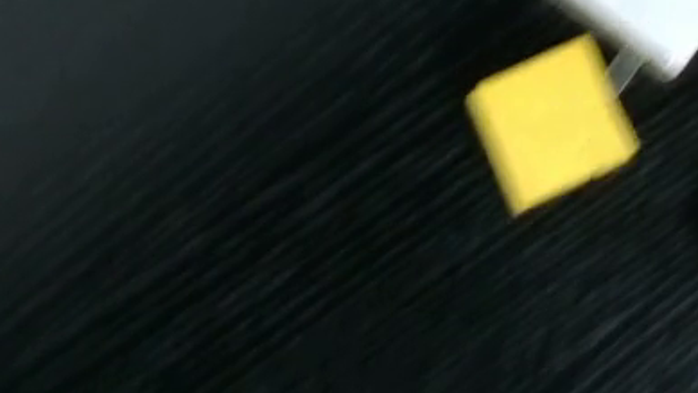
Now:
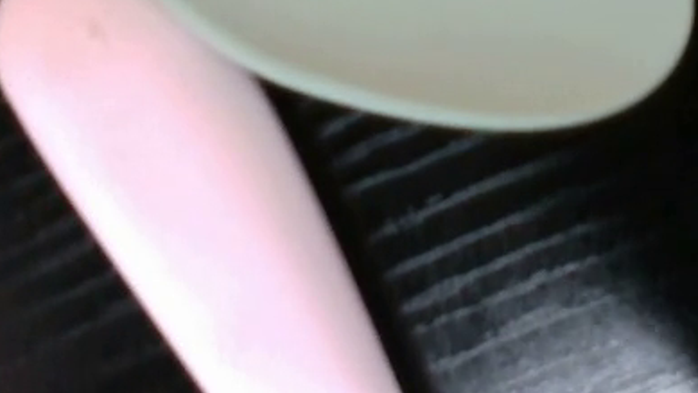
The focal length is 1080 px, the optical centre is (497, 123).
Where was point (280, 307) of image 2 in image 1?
out of view
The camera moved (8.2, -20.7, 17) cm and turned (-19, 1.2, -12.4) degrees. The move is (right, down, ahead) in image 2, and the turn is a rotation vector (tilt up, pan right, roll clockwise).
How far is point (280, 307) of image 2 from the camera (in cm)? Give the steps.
Match in image 1: out of view, so can't triangulate
Depth by eye ≈ 10.8 cm
